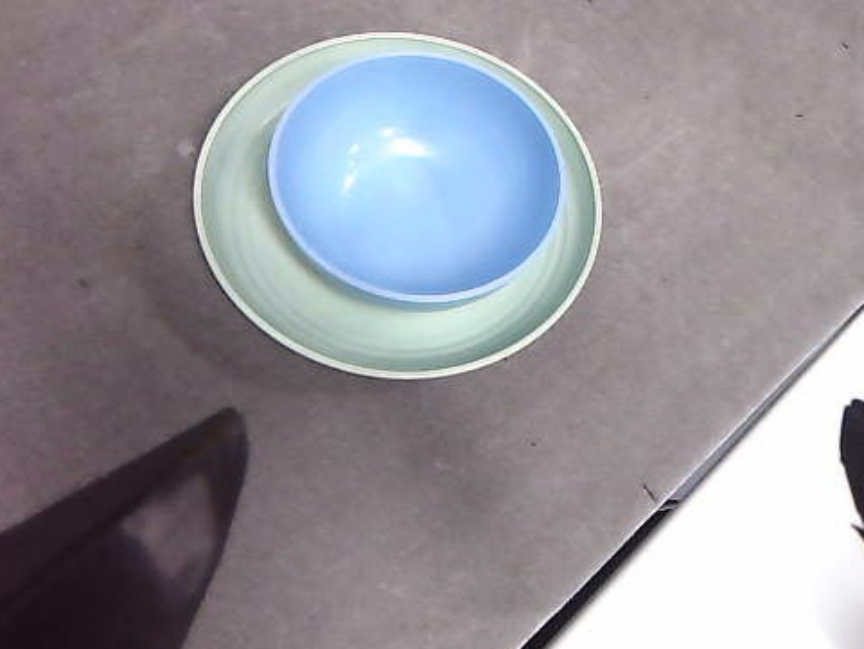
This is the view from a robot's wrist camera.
The distance separating the green plate at [347, 329] and the bowl at [415, 168] is roughly 10.1 cm.
In this image, the depth of the bowl at [415, 168] is roughly 43.8 cm.
The camera is separated from the green plate by 38.0 cm.
The physical width of the green plate comes out to 20.1 cm.
